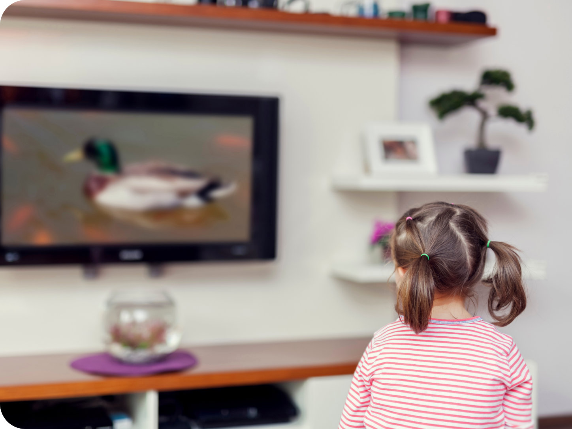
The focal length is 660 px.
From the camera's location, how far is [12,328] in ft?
7.45

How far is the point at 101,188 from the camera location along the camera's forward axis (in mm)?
2270

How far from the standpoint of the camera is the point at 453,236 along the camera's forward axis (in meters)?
1.34

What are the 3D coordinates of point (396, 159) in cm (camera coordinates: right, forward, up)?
(42, 252, 21)

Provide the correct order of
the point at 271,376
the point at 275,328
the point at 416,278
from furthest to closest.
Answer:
the point at 275,328
the point at 271,376
the point at 416,278

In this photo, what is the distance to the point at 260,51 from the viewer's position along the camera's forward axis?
2.48 metres

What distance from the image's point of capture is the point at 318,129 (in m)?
2.56

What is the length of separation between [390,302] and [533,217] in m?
0.75

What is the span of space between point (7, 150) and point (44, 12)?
0.47m

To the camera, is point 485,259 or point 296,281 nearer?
point 485,259

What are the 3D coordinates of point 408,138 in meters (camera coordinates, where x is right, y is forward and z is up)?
(0.47, 2.56, 0.29)

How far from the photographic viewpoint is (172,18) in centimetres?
226

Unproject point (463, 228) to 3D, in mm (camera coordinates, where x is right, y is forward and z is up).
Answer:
(362, 1354, -28)

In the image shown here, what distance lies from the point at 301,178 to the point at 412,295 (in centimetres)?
130

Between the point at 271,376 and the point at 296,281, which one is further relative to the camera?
the point at 296,281

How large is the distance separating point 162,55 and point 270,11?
0.42 metres

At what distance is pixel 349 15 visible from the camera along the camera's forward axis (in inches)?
97.3

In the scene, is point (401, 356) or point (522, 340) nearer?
point (401, 356)

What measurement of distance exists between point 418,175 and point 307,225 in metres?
0.46

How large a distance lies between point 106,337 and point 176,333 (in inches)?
8.8

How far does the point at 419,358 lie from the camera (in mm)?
1349

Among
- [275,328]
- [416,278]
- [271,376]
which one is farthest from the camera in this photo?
[275,328]

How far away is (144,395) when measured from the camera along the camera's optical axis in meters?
2.06
